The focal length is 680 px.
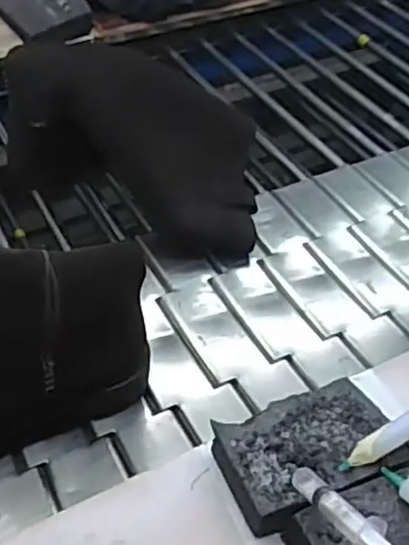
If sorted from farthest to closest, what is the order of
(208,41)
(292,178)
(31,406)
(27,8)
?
(208,41) → (27,8) → (292,178) → (31,406)

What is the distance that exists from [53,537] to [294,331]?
33.1 centimetres

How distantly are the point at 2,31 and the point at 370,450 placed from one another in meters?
0.83

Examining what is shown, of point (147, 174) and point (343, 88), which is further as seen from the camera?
point (343, 88)

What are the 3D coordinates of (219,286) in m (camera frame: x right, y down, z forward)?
(0.016, 0.015, 0.740)

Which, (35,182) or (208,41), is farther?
(208,41)

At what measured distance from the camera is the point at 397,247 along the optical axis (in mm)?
801

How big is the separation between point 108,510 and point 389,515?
19.7cm

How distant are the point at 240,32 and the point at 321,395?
2.659 feet

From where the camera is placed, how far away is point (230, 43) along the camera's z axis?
1.15 m

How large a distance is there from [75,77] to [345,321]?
374 mm

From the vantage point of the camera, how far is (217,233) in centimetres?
77.9

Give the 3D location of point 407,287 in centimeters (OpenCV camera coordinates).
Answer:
(22.0, 1.6, 75.3)

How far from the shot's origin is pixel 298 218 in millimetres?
827

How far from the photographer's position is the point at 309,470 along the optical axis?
48.1 cm

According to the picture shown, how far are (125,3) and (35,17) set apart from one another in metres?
0.15

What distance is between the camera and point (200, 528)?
492 millimetres

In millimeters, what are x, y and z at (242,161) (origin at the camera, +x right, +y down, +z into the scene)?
(44, -131, 796)

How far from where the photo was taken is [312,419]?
1.733 ft

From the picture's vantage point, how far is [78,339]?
53.6cm

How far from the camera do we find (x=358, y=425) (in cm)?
52.8

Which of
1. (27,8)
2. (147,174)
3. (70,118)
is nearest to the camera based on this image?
(70,118)

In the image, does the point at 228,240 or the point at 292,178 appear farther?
the point at 292,178
